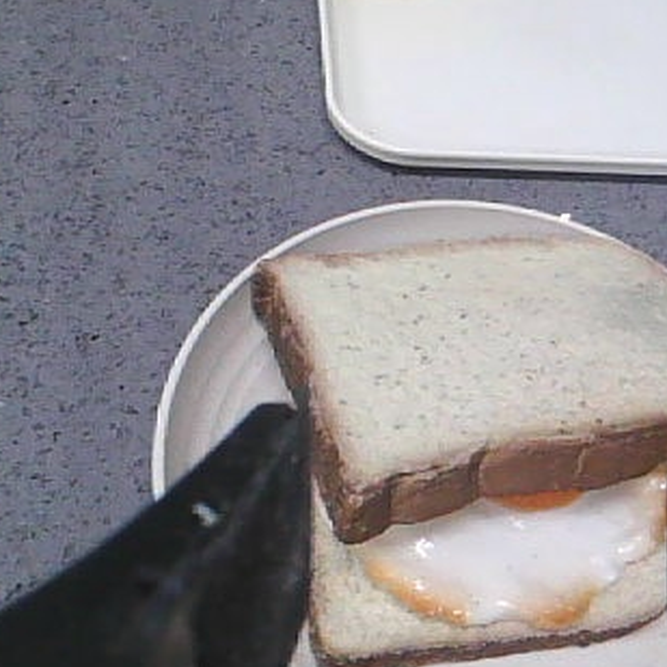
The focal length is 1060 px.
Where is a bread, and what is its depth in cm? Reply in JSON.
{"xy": [465, 372], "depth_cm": 30.5}
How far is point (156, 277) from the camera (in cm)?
36.7
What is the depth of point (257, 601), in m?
0.093
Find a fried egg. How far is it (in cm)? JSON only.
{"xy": [521, 557], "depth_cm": 29.6}
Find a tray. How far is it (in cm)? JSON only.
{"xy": [661, 18], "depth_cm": 54.3}
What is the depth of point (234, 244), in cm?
38.4
